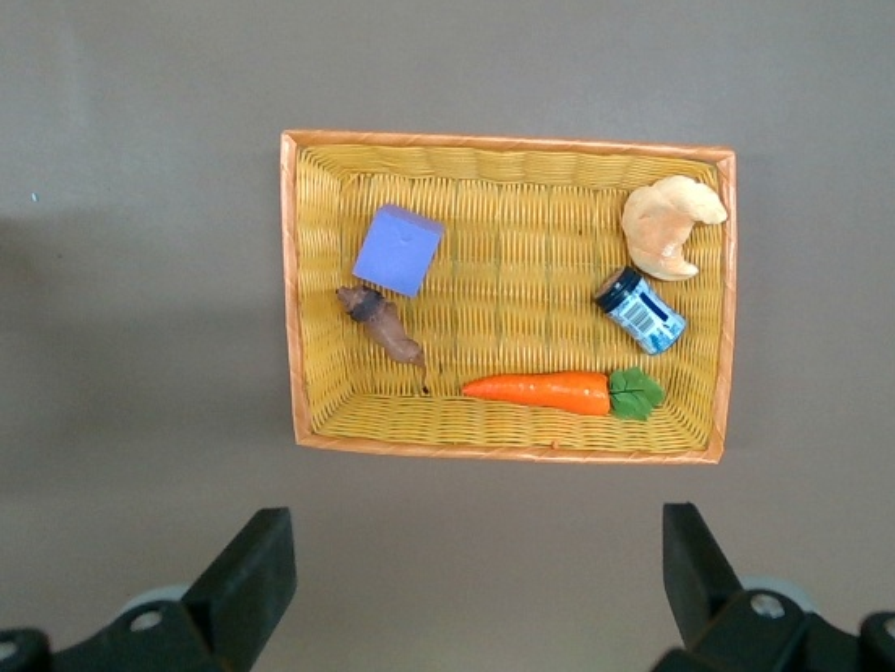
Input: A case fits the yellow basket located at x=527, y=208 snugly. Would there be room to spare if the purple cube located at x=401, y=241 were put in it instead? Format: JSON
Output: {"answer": "yes"}
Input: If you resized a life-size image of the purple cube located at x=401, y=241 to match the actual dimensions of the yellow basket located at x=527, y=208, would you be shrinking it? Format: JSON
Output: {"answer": "no"}
